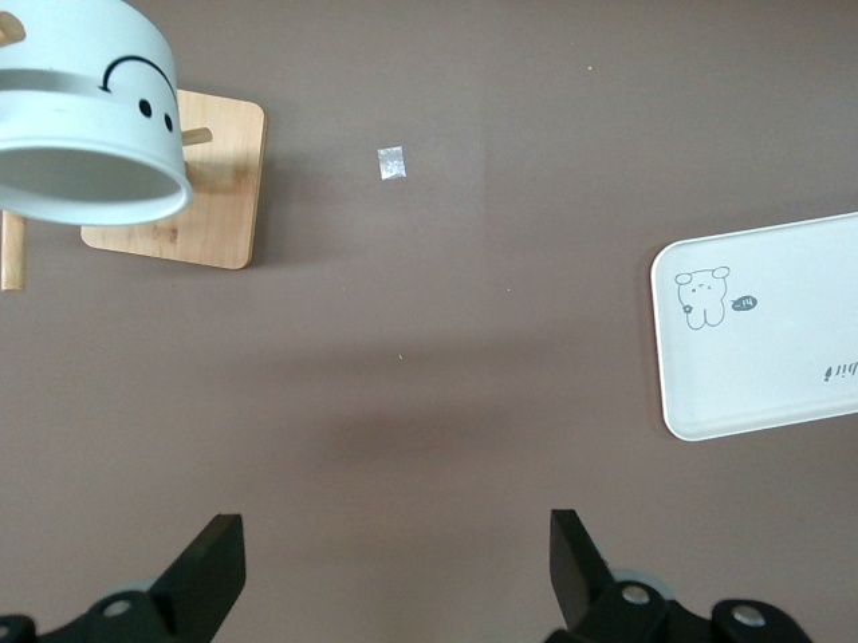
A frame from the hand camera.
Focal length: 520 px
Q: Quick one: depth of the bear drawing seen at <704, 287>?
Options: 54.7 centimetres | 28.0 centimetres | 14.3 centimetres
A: 54.7 centimetres
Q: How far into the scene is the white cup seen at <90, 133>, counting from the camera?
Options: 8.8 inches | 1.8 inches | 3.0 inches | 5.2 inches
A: 8.8 inches
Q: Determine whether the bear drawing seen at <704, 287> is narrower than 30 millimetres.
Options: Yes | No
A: No
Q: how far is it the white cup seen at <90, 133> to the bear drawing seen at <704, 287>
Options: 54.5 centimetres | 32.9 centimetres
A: 54.5 centimetres
